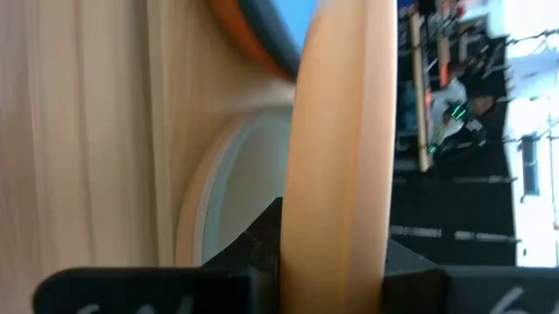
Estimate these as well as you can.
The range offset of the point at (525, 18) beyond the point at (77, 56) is 238 centimeters.
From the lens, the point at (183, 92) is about 16 centimeters away.
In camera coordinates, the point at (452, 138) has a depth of 284 centimeters.
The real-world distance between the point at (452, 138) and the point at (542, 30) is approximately 115 centimeters.
